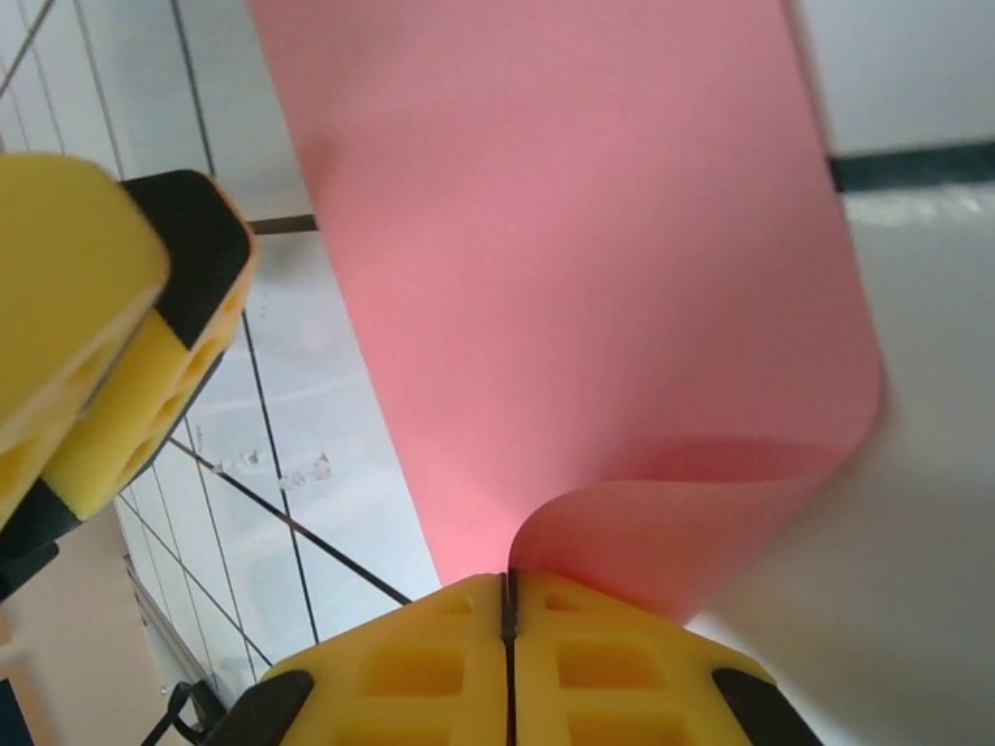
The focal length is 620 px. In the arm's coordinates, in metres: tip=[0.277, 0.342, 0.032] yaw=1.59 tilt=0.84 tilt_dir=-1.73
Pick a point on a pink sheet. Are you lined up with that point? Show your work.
Pink sheet: pixel (582, 224)
Where the gripper would land if it went straight down: (594, 552)
Gap right in the image ≈ -0.003 m
Gap up in the image ≈ 0.055 m
Image right, in the arm's axes = (cos(yaw), sin(yaw)) = (cos(1.59), sin(1.59)) = (-0.019, 1.000)
Image up, in the arm's axes = (-sin(yaw), cos(yaw)) = (-1.000, -0.019)
Move = gap right * image right + gap up * image up = -0.003 * (-0.019, 1.000) + 0.055 * (-1.000, -0.019) = (-0.055, -0.004) m
Goal = tip + move = (0.277, 0.342) + (-0.055, -0.004) = (0.222, 0.338) m
Distance to move = sqrt((-0.055)^2 + (-0.004)^2) = 0.055 m
Lined up (within 0.02 m)? 0.055 >= 0.02, so no
